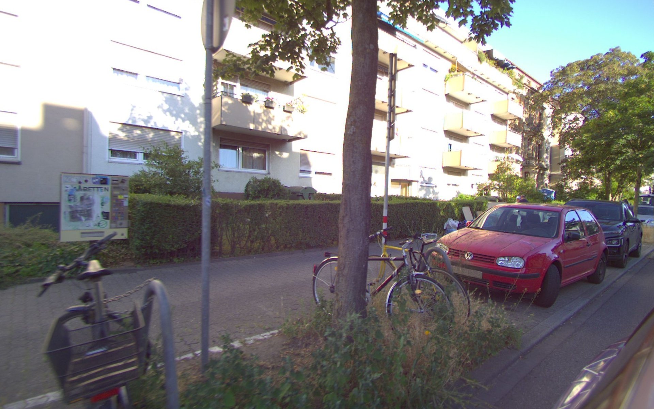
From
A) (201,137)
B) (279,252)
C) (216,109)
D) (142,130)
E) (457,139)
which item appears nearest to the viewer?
(216,109)

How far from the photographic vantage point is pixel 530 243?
190 inches

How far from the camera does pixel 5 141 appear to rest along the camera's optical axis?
10.0m

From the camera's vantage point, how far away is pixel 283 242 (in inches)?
299

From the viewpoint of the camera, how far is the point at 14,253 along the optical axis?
5.15 m

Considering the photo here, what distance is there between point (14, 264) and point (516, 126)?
40006 millimetres

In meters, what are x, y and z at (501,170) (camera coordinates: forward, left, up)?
(20.35, -10.75, 1.73)

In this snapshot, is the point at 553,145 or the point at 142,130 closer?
the point at 142,130

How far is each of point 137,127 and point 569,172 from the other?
40.6 m

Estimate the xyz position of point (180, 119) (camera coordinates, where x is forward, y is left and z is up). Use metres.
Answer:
(13.19, 5.55, 3.03)

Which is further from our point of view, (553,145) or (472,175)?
(553,145)

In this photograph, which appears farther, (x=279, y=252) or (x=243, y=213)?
(x=279, y=252)

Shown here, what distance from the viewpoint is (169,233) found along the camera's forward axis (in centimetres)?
600

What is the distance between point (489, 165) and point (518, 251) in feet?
98.3

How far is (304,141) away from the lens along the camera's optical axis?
17.2 meters

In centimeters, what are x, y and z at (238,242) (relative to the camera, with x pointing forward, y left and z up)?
(716, 179, -86)

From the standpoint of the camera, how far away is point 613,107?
13554 mm

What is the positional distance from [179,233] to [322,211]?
3.36 metres

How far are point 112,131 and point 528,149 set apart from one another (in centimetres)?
3933

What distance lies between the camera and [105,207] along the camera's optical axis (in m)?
5.51

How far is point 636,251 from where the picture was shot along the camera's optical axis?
31.8 ft

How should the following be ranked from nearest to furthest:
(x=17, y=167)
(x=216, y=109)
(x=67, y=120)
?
(x=216, y=109) < (x=17, y=167) < (x=67, y=120)

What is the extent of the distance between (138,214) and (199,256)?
134cm
